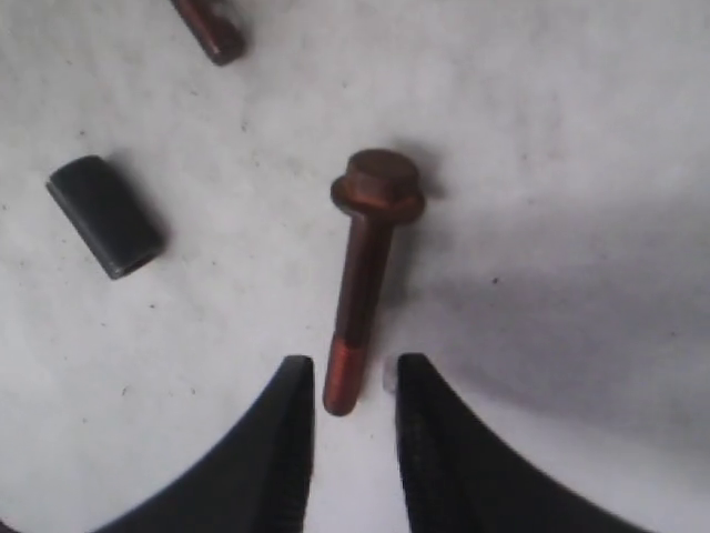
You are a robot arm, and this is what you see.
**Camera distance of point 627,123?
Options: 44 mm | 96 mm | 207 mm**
96 mm

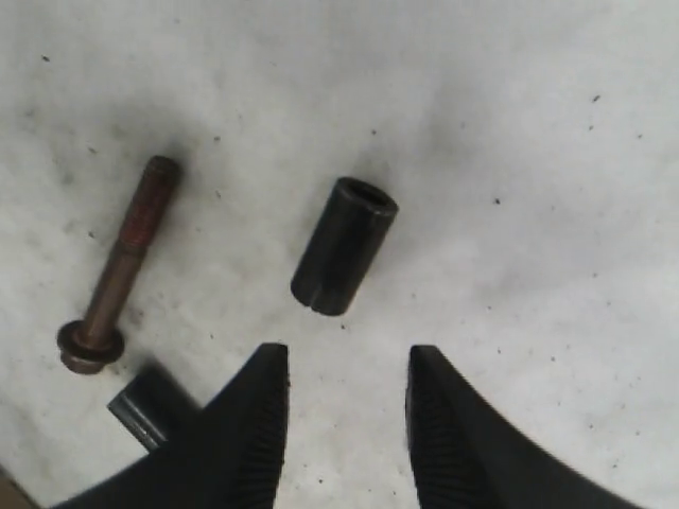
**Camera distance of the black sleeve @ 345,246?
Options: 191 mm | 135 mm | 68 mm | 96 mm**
135 mm

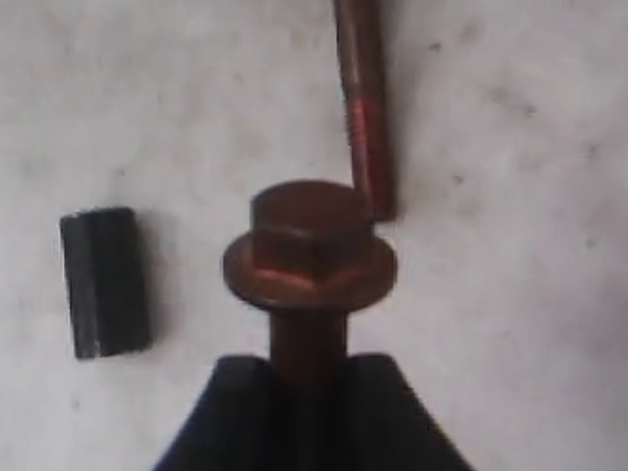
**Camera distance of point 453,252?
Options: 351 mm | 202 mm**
202 mm

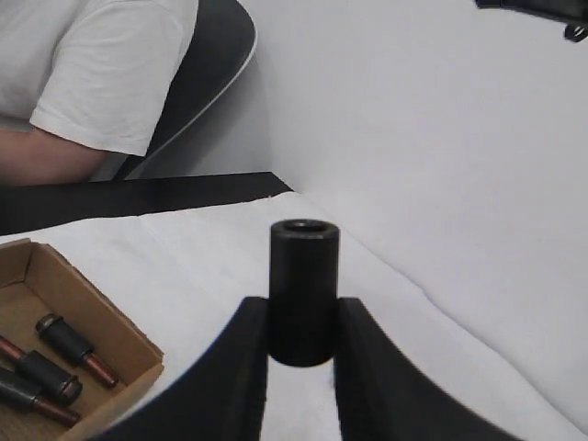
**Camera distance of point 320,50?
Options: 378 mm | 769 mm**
769 mm

